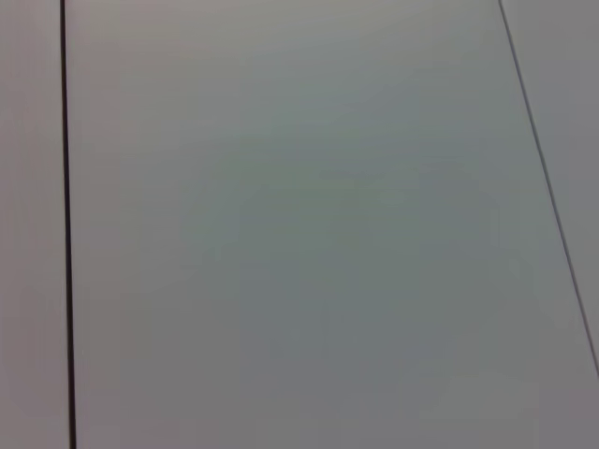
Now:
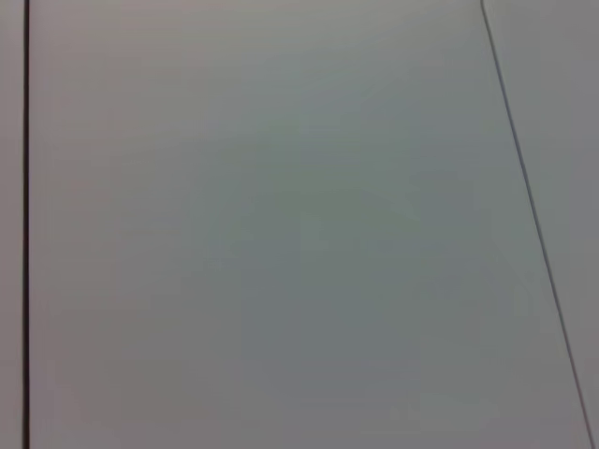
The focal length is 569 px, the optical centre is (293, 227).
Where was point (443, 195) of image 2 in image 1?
[464, 189]
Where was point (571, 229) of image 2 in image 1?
[591, 221]
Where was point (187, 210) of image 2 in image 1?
[218, 208]
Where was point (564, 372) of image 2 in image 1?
[586, 360]
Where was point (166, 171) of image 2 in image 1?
[197, 171]
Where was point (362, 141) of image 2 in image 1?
[384, 138]
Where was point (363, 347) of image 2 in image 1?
[389, 337]
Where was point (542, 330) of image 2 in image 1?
[563, 319]
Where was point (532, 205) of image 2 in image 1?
[552, 197]
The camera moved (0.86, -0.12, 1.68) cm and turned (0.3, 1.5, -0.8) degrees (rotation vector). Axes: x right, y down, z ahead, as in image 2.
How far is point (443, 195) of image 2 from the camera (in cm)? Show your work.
In image 1: (464, 189)
Lens distortion: small
Corrected for the turn = (464, 189) rotated by (-0.3, -1.5, 0.8) degrees = (448, 195)
Parallax in x = 448 - 443 = 5 px, too small to triangulate
Depth ≈ 45.1 cm
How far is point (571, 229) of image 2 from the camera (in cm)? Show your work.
In image 1: (591, 221)
Lens distortion: small
Corrected for the turn = (591, 221) rotated by (-0.3, -1.5, 0.8) degrees = (572, 228)
Parallax in x = 572 - 571 = 1 px, too small to triangulate
Depth ≈ 46.5 cm
